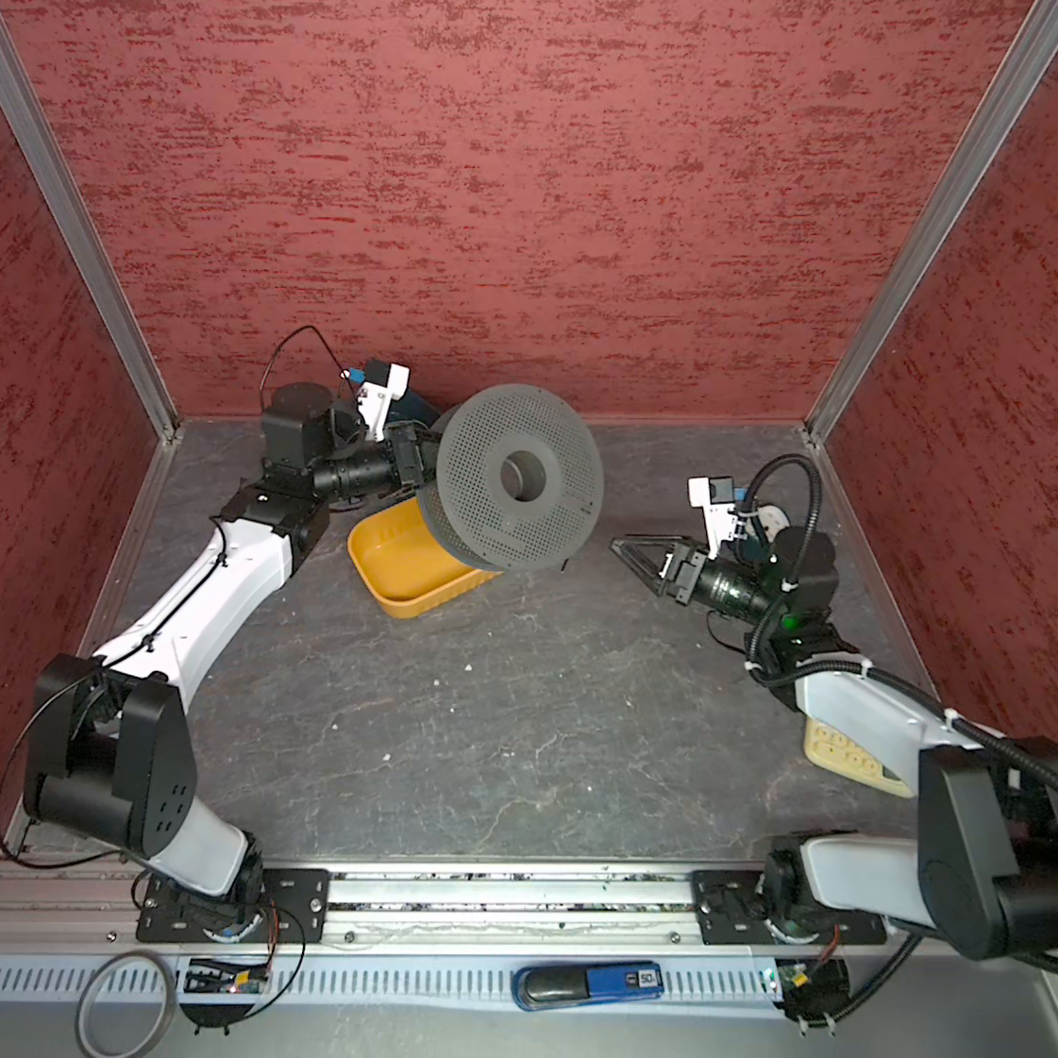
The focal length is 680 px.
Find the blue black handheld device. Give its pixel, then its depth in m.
(533, 986), 0.668 m
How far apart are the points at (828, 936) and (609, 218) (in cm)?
90.7
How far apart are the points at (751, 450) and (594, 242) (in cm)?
48.4
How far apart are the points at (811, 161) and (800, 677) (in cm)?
67.4
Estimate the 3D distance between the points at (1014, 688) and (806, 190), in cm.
69.0
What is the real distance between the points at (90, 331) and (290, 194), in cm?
38.3
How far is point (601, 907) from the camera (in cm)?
77.1
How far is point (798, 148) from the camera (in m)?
0.885
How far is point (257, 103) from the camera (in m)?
0.847
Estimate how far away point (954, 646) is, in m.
0.936
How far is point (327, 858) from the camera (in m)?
0.799
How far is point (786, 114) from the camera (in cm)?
85.4
